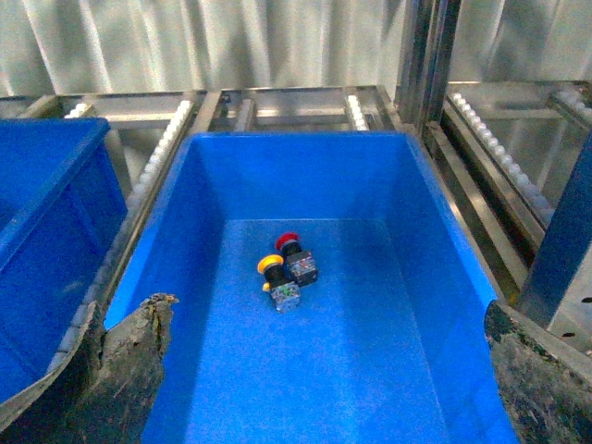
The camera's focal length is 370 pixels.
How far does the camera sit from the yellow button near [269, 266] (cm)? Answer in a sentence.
From the viewpoint of this photo, the yellow button near [269, 266] is 54.3cm away.
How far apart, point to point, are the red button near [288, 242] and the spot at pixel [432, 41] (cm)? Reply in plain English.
Straight-line distance, the red button near [288, 242] to the spot at pixel [432, 41]: 63.1cm.
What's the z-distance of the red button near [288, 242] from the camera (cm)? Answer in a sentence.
The image puts the red button near [288, 242] at a depth of 57.7cm.
